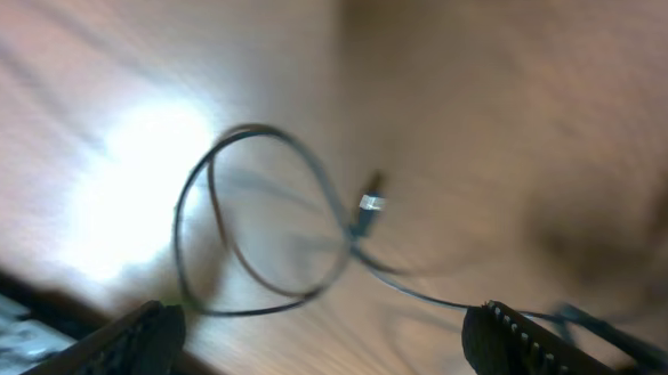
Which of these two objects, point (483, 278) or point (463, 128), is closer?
point (463, 128)

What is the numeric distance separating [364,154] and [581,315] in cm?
20.5

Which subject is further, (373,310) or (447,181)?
(373,310)

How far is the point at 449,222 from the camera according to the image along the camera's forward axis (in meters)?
0.32

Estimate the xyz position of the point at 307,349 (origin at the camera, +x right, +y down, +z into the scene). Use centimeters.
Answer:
(-2.5, 15.6, 35.3)

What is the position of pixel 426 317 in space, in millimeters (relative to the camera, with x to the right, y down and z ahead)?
(89, 126, 358)

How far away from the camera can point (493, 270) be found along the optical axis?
347 mm

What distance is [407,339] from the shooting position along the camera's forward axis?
36.4 cm

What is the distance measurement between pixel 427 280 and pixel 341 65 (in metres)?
0.21

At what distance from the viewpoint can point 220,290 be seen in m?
0.32

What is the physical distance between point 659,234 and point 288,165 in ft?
1.18

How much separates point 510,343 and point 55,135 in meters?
0.30

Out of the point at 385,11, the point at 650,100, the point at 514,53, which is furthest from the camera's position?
the point at 650,100

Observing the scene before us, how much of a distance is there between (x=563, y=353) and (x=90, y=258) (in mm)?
328

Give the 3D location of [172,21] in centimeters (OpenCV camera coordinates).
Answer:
(-10.6, -10.9, 24.1)

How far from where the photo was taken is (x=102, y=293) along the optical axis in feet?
1.00

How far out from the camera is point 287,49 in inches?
10.08

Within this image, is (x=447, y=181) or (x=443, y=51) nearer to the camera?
(x=443, y=51)

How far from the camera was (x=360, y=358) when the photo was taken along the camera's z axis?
0.37m

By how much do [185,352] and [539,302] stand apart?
13.61 inches

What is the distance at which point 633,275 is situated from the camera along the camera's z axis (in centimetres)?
37.2

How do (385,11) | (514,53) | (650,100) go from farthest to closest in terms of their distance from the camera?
(650,100), (514,53), (385,11)

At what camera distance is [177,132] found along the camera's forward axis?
26.6 centimetres
